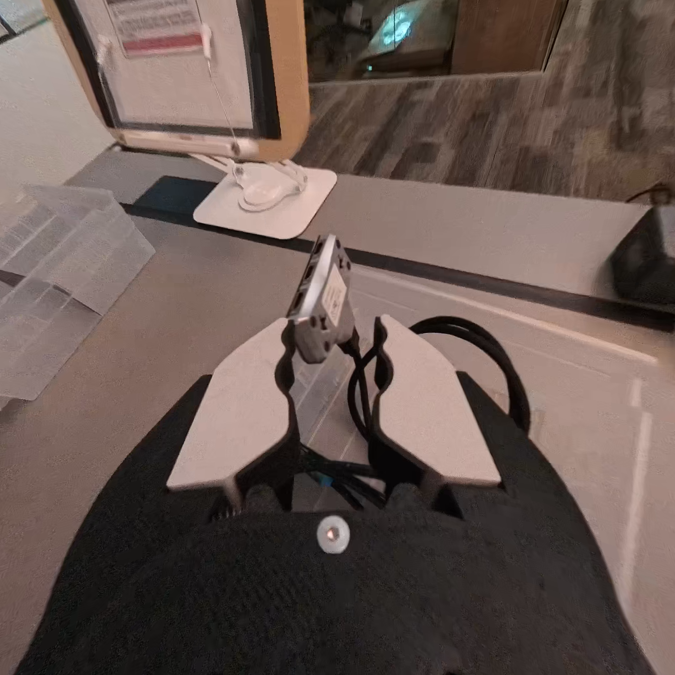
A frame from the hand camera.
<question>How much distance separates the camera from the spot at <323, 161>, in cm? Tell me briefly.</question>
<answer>The estimated depth of the spot at <323, 161> from the camera is 182.4 cm.</answer>
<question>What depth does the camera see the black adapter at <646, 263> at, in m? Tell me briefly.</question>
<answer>In camera coordinates, the black adapter at <646, 263> has a depth of 0.257 m.</answer>
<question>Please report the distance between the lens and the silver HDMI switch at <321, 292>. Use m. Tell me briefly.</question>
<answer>The silver HDMI switch at <321, 292> appears at a camera distance of 0.144 m.</answer>
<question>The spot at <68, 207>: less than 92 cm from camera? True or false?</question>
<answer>True</answer>
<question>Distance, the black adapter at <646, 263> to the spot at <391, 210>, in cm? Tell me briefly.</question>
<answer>Between the black adapter at <646, 263> and the spot at <391, 210>, the distance is 28.5 cm.</answer>
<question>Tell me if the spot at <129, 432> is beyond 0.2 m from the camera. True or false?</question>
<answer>True</answer>
